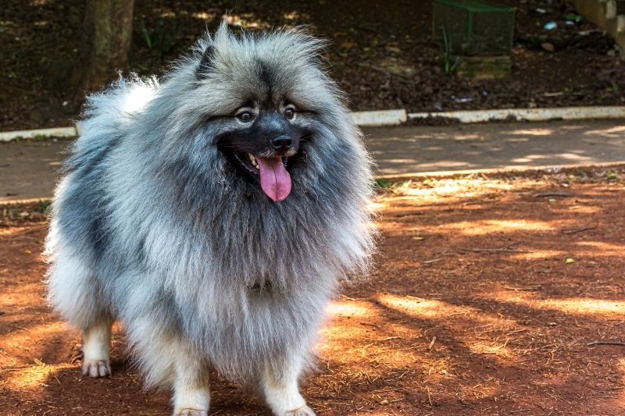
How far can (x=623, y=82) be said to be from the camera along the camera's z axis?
12.1 meters

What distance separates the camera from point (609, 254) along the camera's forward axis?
5723 mm

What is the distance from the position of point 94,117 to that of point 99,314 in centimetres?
105

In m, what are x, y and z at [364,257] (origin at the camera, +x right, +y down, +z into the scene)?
(0.25, 0.23, 3.85)

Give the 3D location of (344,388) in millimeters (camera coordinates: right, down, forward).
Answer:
(159, 907, 4094)

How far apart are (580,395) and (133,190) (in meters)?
2.26

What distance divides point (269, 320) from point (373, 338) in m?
1.24

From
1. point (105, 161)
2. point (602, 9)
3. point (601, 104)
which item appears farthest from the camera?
point (602, 9)

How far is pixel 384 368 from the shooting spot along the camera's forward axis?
424 centimetres

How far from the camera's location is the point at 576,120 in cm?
1095

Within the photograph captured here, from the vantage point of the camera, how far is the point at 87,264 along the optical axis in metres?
4.12

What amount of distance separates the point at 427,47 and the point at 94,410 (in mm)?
10459

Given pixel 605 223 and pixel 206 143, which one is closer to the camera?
pixel 206 143

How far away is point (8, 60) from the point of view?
12375 mm

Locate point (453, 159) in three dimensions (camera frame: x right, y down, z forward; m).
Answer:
(1.54, -0.53, 8.89)

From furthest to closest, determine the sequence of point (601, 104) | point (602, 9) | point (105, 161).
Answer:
point (602, 9)
point (601, 104)
point (105, 161)

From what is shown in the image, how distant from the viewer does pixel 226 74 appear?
3379mm

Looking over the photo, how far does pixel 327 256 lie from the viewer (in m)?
3.63

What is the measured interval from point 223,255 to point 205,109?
62cm

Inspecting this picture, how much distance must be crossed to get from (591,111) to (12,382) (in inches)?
354

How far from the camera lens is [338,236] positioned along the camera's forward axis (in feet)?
11.9

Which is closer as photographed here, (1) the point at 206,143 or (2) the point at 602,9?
(1) the point at 206,143

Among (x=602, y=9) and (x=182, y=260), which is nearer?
(x=182, y=260)
